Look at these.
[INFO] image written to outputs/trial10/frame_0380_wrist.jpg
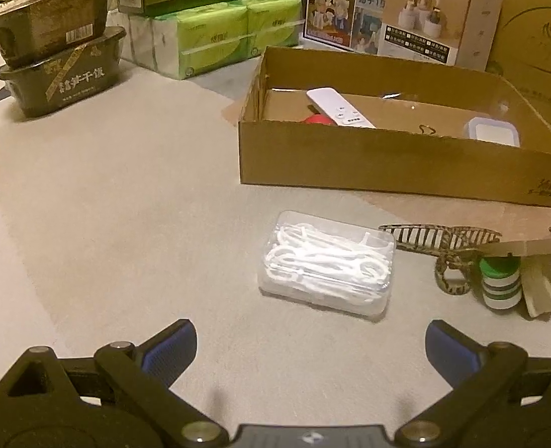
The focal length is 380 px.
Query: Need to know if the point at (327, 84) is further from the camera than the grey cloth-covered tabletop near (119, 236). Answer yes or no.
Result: Yes
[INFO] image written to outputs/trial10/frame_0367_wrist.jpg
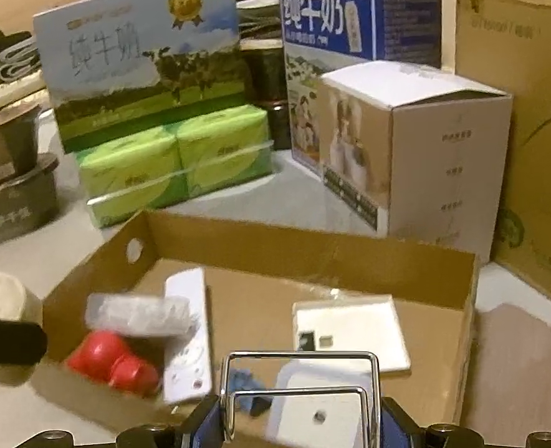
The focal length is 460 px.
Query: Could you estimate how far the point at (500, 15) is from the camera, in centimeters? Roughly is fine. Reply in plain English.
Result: The point at (500, 15) has a depth from the camera of 35cm.
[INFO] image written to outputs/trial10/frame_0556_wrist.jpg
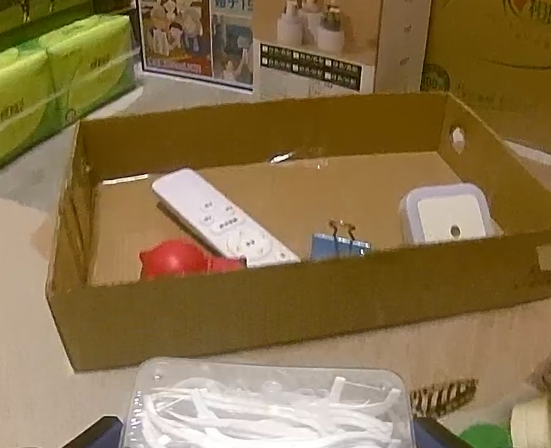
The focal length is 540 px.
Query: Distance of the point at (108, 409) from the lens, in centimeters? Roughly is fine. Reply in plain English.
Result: In this image, the depth of the point at (108, 409) is roughly 27cm.
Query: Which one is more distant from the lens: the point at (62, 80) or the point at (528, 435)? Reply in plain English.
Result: Of the point at (62, 80) and the point at (528, 435), the more distant from the viewpoint is the point at (62, 80).
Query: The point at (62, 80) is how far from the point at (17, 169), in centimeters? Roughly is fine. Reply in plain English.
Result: In the real scene, the point at (17, 169) and the point at (62, 80) are separated by 11cm, point to point.
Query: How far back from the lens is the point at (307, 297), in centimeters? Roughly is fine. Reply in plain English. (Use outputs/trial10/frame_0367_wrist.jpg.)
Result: The point at (307, 297) appears at a camera distance of 42cm.
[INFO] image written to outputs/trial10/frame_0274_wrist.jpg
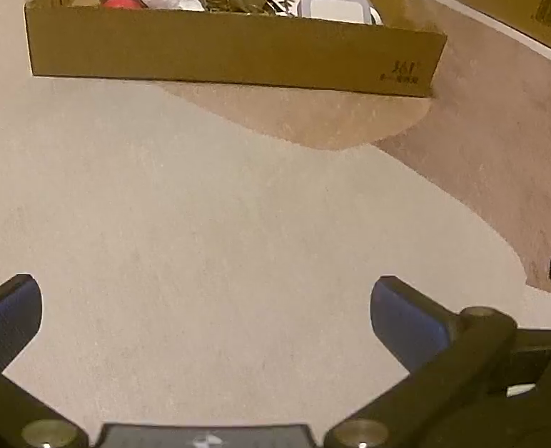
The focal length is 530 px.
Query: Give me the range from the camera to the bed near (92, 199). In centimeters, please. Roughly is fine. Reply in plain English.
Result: In this image, the depth of the bed near (92, 199) is roughly 31cm.
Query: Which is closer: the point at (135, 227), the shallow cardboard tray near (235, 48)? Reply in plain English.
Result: Weighing the point at (135, 227) against the shallow cardboard tray near (235, 48) for camera distance, the nearer is the point at (135, 227).
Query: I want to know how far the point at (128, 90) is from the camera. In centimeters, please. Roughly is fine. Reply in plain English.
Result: The point at (128, 90) is at a depth of 38cm.
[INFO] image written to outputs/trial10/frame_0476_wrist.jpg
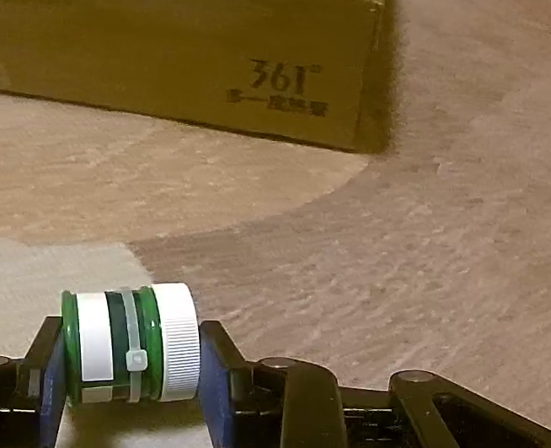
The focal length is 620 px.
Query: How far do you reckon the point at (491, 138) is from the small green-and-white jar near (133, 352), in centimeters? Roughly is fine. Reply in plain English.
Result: The vector from the point at (491, 138) to the small green-and-white jar near (133, 352) has a length of 18cm.
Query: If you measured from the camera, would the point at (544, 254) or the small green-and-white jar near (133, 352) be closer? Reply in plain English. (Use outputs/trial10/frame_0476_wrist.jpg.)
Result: The nearer to the camera, of the point at (544, 254) and the small green-and-white jar near (133, 352), is the small green-and-white jar near (133, 352).
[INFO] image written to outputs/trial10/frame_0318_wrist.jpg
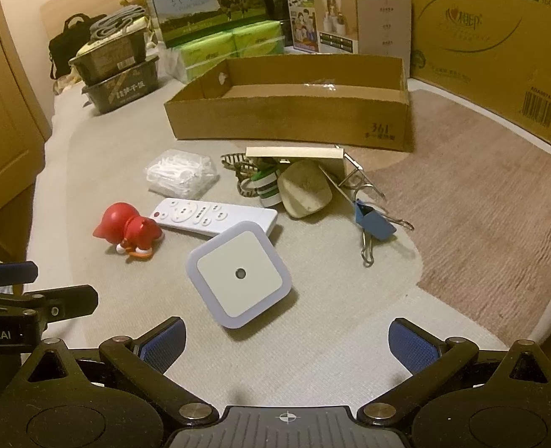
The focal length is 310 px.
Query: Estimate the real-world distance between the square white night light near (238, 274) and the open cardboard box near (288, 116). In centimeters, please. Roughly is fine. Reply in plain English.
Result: The Euclidean distance from the square white night light near (238, 274) to the open cardboard box near (288, 116) measures 23cm.
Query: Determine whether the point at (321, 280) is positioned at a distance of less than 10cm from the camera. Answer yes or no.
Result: No
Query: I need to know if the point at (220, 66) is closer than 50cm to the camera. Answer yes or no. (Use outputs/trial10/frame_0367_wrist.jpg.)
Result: No
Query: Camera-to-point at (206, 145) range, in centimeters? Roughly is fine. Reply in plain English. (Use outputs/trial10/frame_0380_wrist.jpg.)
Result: The depth of the point at (206, 145) is 38cm.
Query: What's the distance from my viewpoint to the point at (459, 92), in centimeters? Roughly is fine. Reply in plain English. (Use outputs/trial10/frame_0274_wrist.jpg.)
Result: The point at (459, 92) lies at roughly 46cm from the camera.
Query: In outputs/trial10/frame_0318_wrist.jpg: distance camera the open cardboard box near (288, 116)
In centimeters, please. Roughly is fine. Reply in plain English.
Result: From the lens, the open cardboard box near (288, 116) is about 37cm away.
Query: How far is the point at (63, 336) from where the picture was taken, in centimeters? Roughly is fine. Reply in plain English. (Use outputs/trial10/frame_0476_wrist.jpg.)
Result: The distance between the lens and the point at (63, 336) is 12cm.
